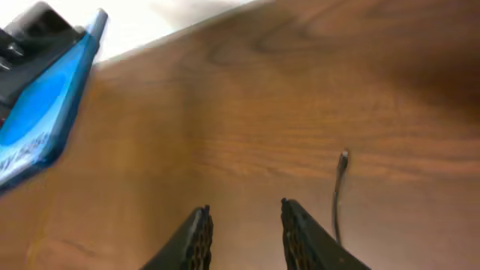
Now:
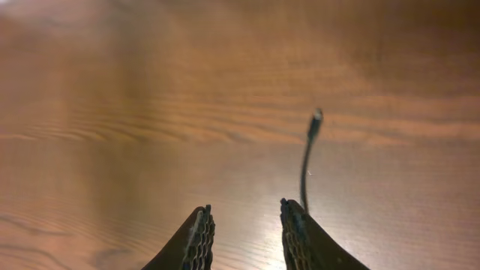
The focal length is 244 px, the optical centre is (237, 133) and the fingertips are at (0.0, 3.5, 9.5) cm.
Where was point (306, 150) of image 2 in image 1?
[337, 184]
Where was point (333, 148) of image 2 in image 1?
[361, 182]
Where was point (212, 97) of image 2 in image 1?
[256, 138]
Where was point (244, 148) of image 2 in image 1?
[282, 182]
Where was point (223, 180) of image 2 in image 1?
[263, 209]
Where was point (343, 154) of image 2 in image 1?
[369, 187]
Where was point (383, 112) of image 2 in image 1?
[402, 152]
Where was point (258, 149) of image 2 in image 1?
[295, 182]
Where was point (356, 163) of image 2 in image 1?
[382, 196]
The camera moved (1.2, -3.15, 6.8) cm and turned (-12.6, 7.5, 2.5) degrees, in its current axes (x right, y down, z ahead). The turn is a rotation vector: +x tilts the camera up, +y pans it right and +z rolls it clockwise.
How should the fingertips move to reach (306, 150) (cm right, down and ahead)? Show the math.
In image 1: (337, 184)
Lens distortion: small
Without the rotation = (337, 184) rotated by (12.6, -7.5, -2.5) degrees = (301, 125)
Parallax in y = 125 - 150 = -25 px
Pixels from centre = 125 - 133 = -8 px
Depth = (focal length × move down - pixels from centre × move ahead) / parallax = (244 × (-3.15) - (-8) × 6.8) / (-25) = (-768.6 - (-54.4)) / (-25) = -714.2 / (-25) = 28.6 cm
Right of the camera = (x - centre x) × depth / focal length = (306 - 237) × 28.6 / 244 = 8.1 cm
Down from the camera = (y - centre y) × depth / focal length = (150 - 133) × 28.6 / 244 = 2.0 cm
From the fingertips = (right, down, depth) - fingertips = (8.1, 2.0, 28.6) - (0.0, 3.5, 9.5) = (8.1, -1.5, 19.1) cm
Would the fingertips close on that exact spot? no
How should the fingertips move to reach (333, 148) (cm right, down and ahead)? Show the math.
In image 1: (361, 182)
Lens distortion: small
Without the rotation = (361, 182) rotated by (12.6, -7.5, -2.5) degrees = (322, 122)
Parallax in y = 122 - 148 = -26 px
Pixels from centre = 122 - 133 = -11 px
Depth = (focal length × move down - pixels from centre × move ahead) / parallax = (244 × (-3.15) - (-11) × 6.8) / (-26) = (-768.6 - (-74.8)) / (-26) = -693.8 / (-26) = 26.7 cm
Right of the camera = (x - centre x) × depth / focal length = (333 - 237) × 26.7 / 244 = 10.5 cm
Down from the camera = (y - centre y) × depth / focal length = (148 - 133) × 26.7 / 244 = 1.6 cm
From the fingertips = (right, down, depth) - fingertips = (10.5, 1.6, 26.7) - (0.0, 3.5, 9.5) = (10.5, -1.9, 17.2) cm
Would the fingertips close on that exact spot? no
